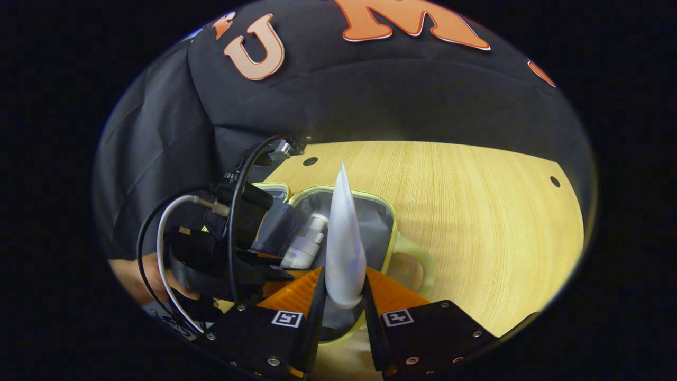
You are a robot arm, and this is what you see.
- the point at (455, 156) behind the point at (421, 227) (depth): 0.097m
- the point at (259, 82) to the point at (421, 227) straight line: 0.636m
- d(the point at (311, 97), the point at (449, 217)): 0.507m
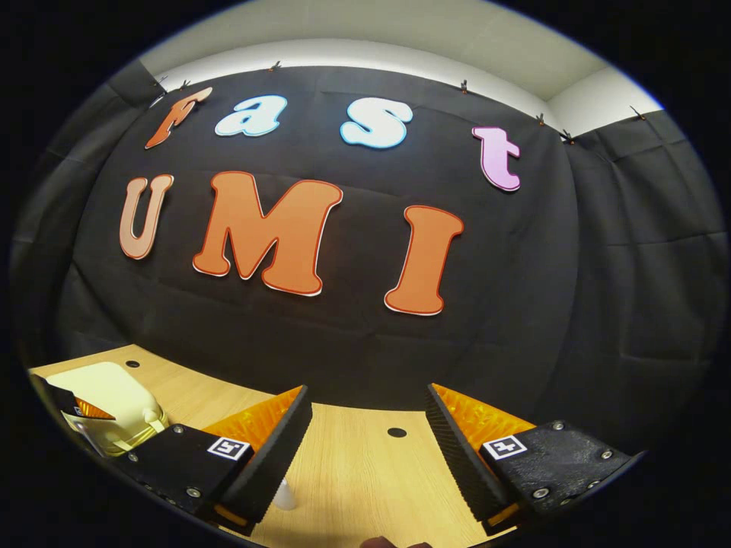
- the point at (495, 355) to the point at (247, 160) straight line: 0.866m
- d(the point at (282, 318), the point at (244, 355)): 0.164m
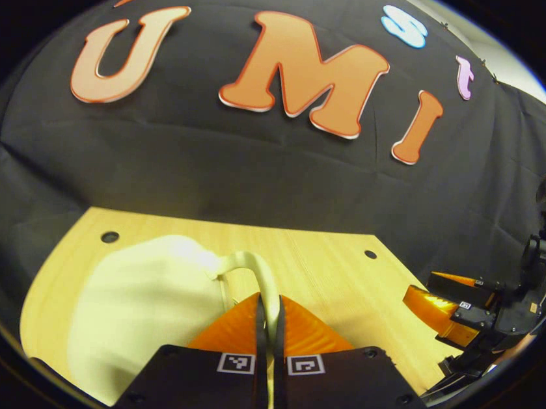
- the point at (432, 200) to the point at (343, 209) straight line: 0.516m
- d(the point at (415, 256), the point at (241, 179)): 1.080m
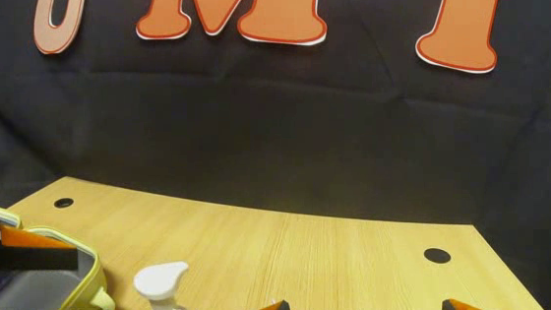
- the point at (281, 90) to the point at (256, 78) straight line: 0.049m
- d(the point at (287, 291), the point at (347, 240)): 0.188m
